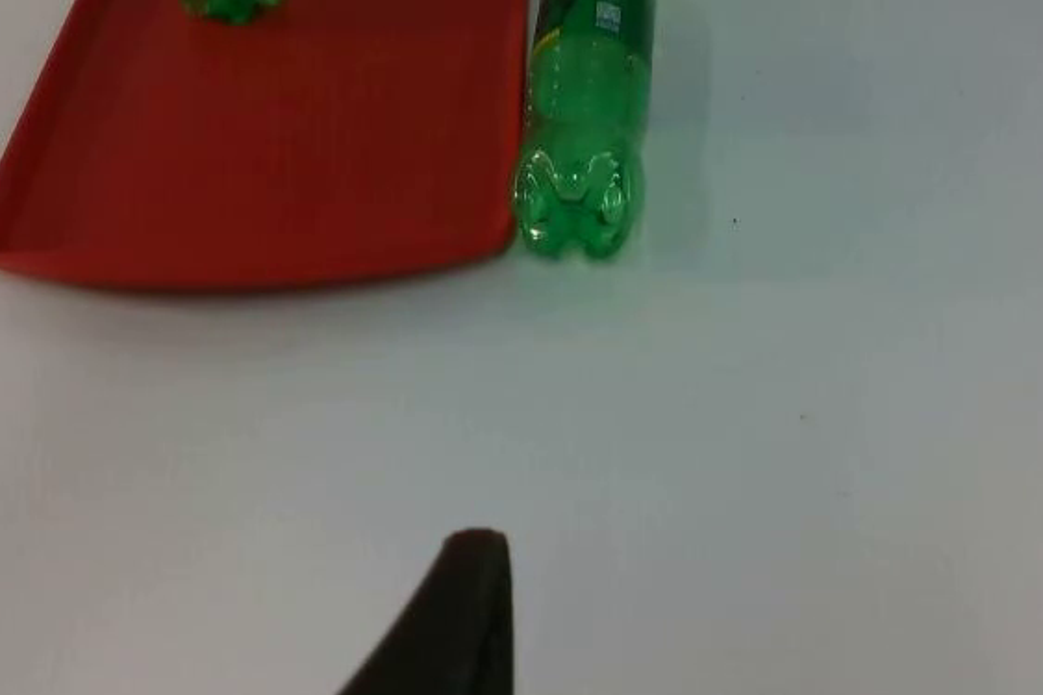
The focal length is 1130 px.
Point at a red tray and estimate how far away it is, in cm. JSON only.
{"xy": [330, 141], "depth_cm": 57.6}
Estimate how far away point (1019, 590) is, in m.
0.404
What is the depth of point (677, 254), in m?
0.516
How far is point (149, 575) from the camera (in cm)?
42.7
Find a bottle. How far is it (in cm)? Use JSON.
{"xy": [577, 184], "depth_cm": 48.1}
